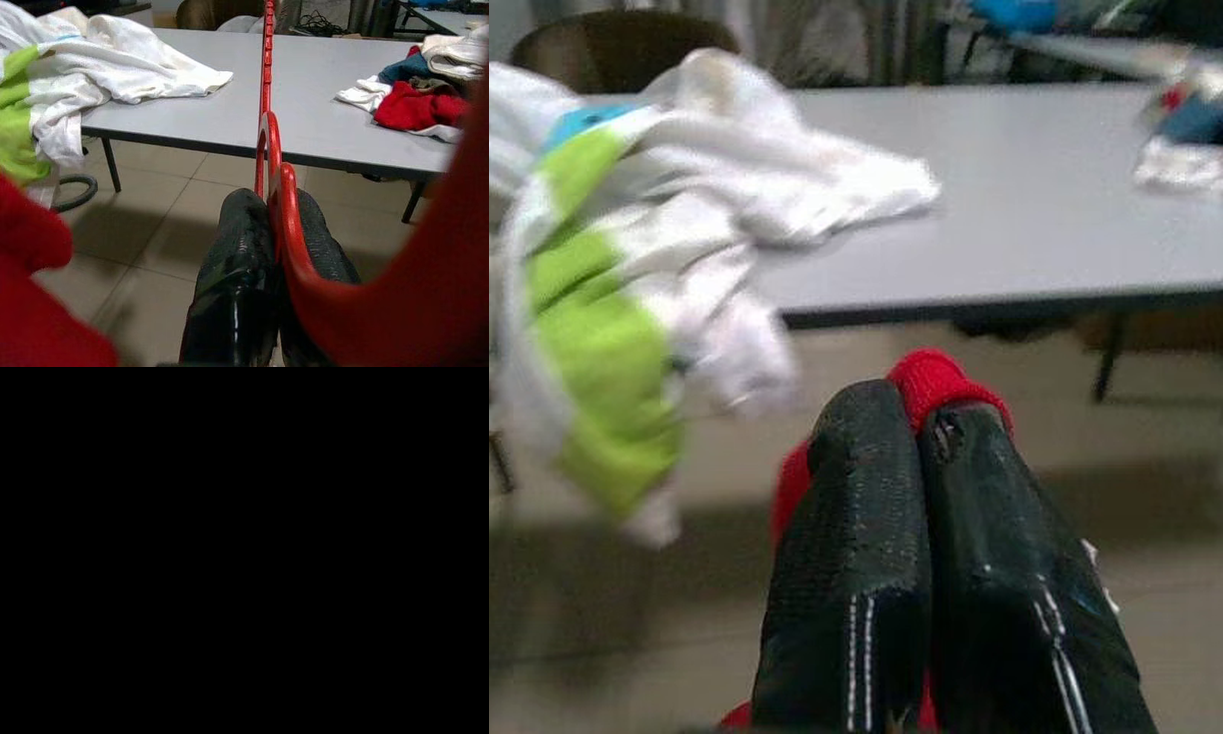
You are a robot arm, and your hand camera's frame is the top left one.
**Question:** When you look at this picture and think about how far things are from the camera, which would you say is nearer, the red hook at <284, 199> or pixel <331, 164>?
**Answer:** the red hook at <284, 199>

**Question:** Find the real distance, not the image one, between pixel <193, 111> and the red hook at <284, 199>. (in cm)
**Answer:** approximately 40.5 centimetres

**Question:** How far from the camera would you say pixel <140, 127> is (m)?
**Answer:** approximately 0.404 metres

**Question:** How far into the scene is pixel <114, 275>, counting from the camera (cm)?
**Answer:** approximately 104.3 centimetres

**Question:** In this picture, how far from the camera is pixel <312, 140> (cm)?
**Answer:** approximately 38.9 centimetres

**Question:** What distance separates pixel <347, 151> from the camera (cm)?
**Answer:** approximately 36.9 centimetres

